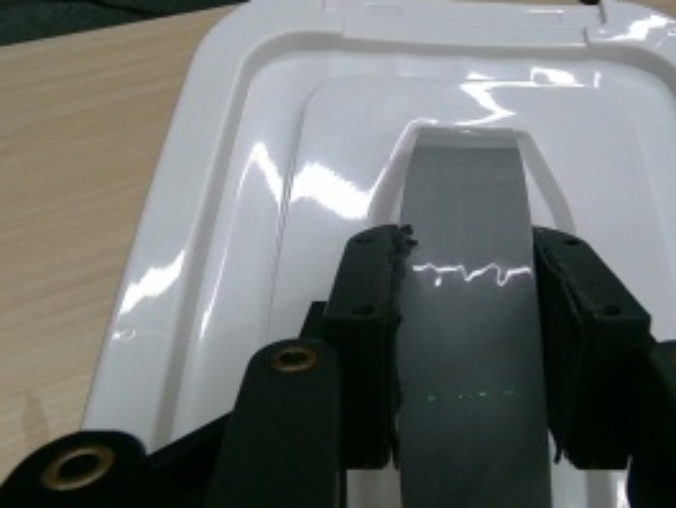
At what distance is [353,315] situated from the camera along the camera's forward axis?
76mm

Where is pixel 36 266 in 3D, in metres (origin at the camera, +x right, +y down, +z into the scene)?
(-0.169, 0.007, 0.341)

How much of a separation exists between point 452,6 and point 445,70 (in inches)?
0.97

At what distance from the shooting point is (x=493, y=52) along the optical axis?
0.559 ft

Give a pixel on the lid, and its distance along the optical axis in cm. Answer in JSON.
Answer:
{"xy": [264, 197], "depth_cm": 15.8}

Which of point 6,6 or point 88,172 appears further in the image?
point 6,6

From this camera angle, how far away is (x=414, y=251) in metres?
0.097

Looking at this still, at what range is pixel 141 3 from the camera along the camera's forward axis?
5.086ft

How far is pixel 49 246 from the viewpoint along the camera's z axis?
0.348 metres

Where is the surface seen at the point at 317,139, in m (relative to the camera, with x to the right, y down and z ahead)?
(-0.006, -0.034, 0.166)

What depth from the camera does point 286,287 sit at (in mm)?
138

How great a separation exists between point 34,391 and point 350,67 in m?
0.235

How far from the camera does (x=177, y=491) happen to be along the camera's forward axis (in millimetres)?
69

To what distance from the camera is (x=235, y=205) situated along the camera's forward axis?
155 mm

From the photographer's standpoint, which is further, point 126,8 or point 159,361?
point 126,8

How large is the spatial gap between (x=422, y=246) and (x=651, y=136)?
4.03 inches

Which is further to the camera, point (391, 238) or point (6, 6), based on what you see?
point (6, 6)

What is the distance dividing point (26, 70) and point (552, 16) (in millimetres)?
399
